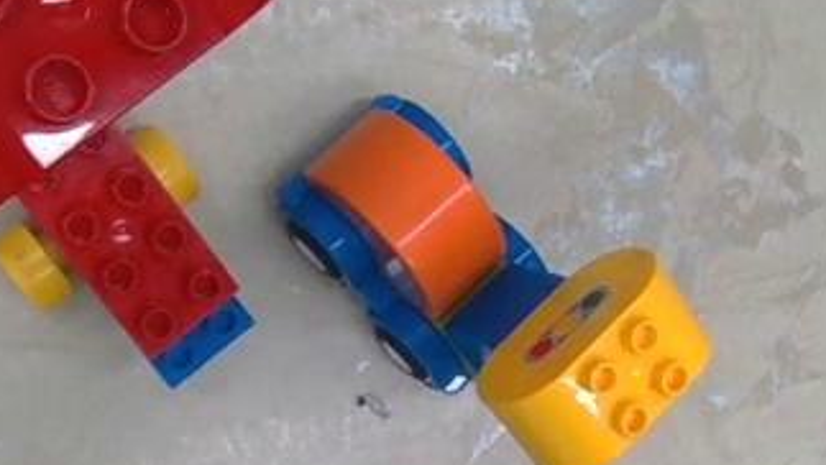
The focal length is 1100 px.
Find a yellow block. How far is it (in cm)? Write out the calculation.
Pixel: (599, 361)
Endpoints: (520, 440), (673, 287)
Apparent span = sqrt((673 - 520)**2 + (440 - 287)**2) = 216 px
True span ~ 5.8 cm
Depth = focal length * true span / apparent span = 1100 * 5.8 / 216 = 29.5 cm
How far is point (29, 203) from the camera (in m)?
0.28
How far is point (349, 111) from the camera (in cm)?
36.6
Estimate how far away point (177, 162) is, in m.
0.32
